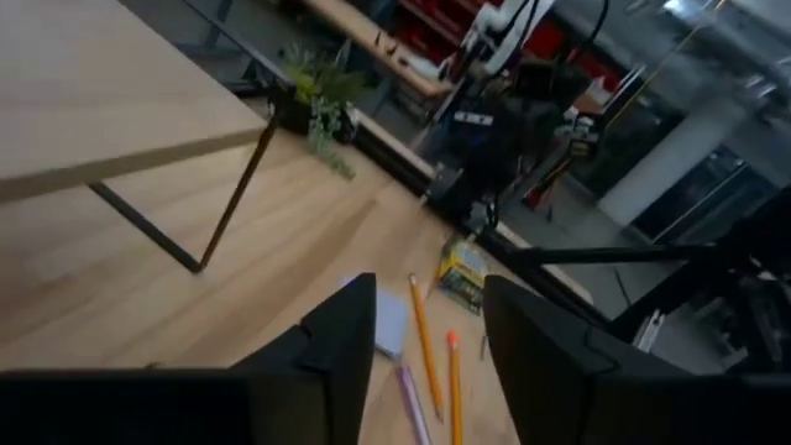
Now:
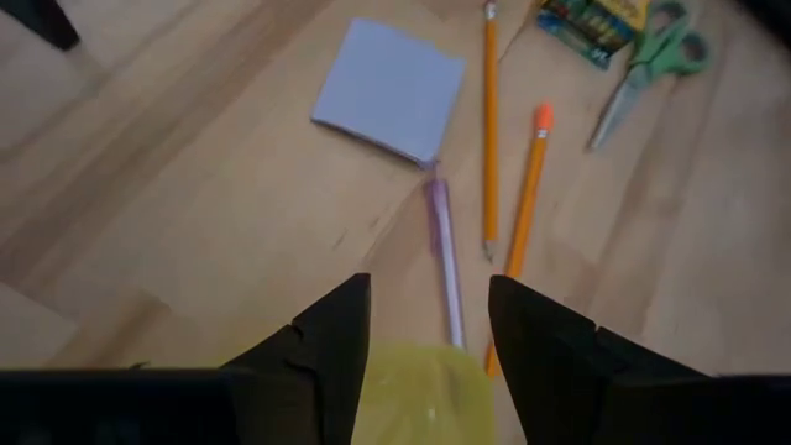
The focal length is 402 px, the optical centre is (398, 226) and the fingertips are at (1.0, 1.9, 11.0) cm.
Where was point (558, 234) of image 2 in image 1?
[476, 410]
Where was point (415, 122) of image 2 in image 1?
[387, 331]
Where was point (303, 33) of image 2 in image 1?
[317, 281]
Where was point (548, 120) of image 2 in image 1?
[456, 338]
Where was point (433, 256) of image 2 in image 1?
[407, 417]
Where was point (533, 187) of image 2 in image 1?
[457, 377]
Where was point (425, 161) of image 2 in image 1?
[395, 353]
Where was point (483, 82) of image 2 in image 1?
[416, 316]
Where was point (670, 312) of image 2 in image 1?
out of view
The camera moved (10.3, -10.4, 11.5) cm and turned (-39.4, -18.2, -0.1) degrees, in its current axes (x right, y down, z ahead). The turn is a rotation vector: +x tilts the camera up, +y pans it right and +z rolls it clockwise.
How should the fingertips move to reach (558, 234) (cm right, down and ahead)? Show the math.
In image 1: (476, 410)
Lens distortion: small
Corrected for the turn = (476, 410) rotated by (39.4, 18.2, 0.1) degrees = (617, 122)
Disparity in y = 122 - 234 = -112 px
Pixels from centre = 122 - 226 = -104 px
Depth = (focal length · move down - pixels from centre · move ahead) / disparity = (402 · (-10.4) - (-104) · 11.5) / (-112) = (-4180.8 - (-1196)) / (-112) = -2984.8 / (-112) = 26.7 cm
Right of the camera = (x - centre x) · depth / focal length = (558 - 398) · 26.7 / 402 = 10.6 cm
Down from the camera = (y - centre y) · depth / focal length = (234 - 226) · 26.7 / 402 = 0.5 cm
Offset = (right, down, depth) - fingertips = (10.6, 0.5, 26.7) - (1.0, 1.9, 11.0) = (9.6, -1.4, 15.7) cm
If I closed now, would that point be between the fingertips? no
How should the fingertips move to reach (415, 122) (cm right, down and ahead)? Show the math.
In image 1: (387, 331)
Lens distortion: small
Corrected for the turn = (387, 331) rotated by (39.4, 18.2, 0.1) degrees = (528, 36)
Disparity in x = 528 - 415 = 113 px
Pixels from centre = 528 - 398 = 130 px
Depth = (focal length · move right - pixels from centre · move ahead) / disparity = (402 · 10.3 - 130 · 11.5) / 113 = (4140.6 - 1495) / 113 = 2645.6 / 113 = 23.4 cm
Right of the camera = (x - centre x) · depth / focal length = (415 - 398) · 23.4 / 402 = 1.0 cm
Down from the camera = (y - centre y) · depth / focal length = (122 - 226) · 23.4 / 402 = -6.1 cm
Offset = (right, down, depth) - fingertips = (1.0, -6.1, 23.4) - (1.0, 1.9, 11.0) = (0.0, -8.0, 12.4) cm
If I closed now, would that point be between the fingertips? no
